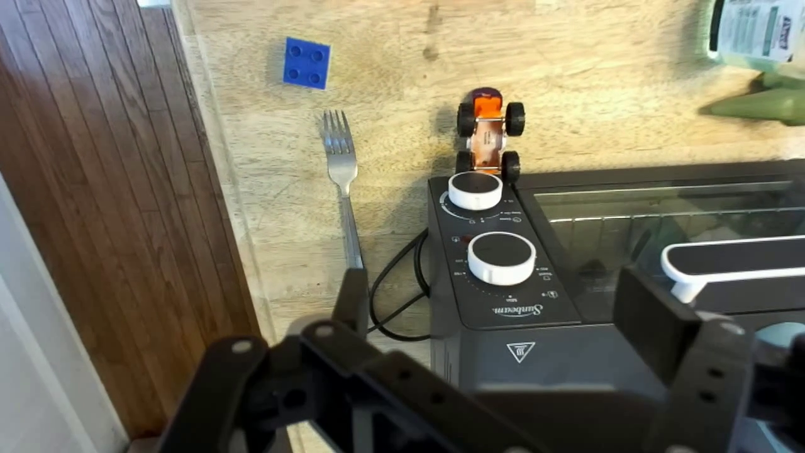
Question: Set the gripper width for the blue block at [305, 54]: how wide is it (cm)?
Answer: 3.2cm

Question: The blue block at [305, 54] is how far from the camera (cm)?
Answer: 34.2cm

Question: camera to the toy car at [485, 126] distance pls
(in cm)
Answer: 39.1cm

